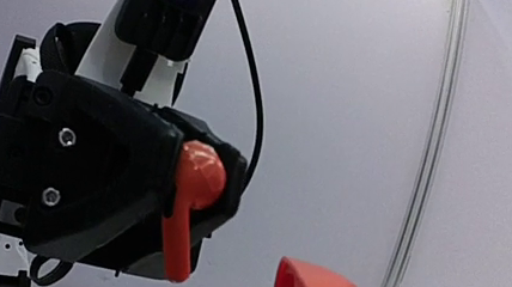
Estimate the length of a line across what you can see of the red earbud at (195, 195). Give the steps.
Real size ≈ 3.3 cm
Edge pixels: (173, 281), (208, 146)
Apparent size = √((208 - 173)² + (281 - 146)²) = 139 px
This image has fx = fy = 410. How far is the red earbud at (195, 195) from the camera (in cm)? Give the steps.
Depth = focal length · real size / apparent size = 410 · 3.3 / 139 = 9.7 cm
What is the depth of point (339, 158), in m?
0.83
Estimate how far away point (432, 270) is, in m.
0.80
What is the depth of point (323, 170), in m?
0.82
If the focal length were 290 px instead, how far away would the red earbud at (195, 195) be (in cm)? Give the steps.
Depth = focal length · real size / apparent size = 290 · 3.3 / 139 = 6.9 cm
